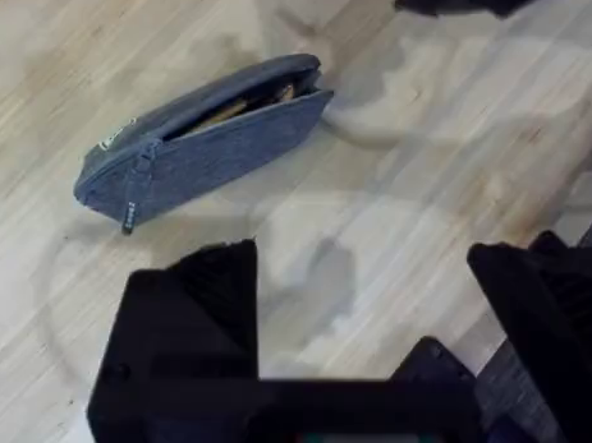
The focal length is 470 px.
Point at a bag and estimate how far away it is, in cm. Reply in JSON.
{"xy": [187, 148], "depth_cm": 35.4}
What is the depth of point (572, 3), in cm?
52.5
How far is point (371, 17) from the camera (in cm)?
48.3
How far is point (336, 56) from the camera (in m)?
0.474
